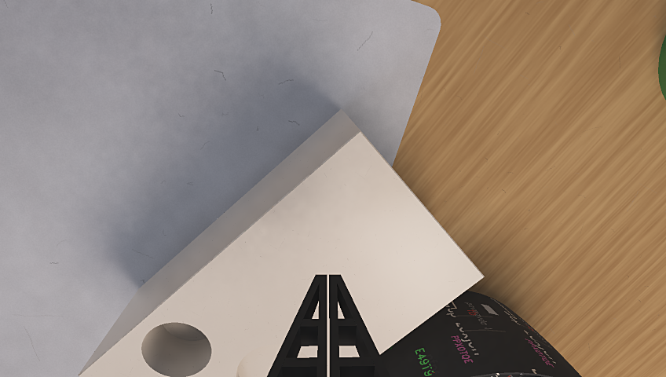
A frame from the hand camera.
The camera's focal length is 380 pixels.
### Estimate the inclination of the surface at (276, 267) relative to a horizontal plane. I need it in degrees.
0

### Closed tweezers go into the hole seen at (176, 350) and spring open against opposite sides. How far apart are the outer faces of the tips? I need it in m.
0.033

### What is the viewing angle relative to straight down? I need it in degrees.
19

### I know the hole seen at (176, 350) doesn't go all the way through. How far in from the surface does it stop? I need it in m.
0.026

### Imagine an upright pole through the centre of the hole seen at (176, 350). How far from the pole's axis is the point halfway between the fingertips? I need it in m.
0.090

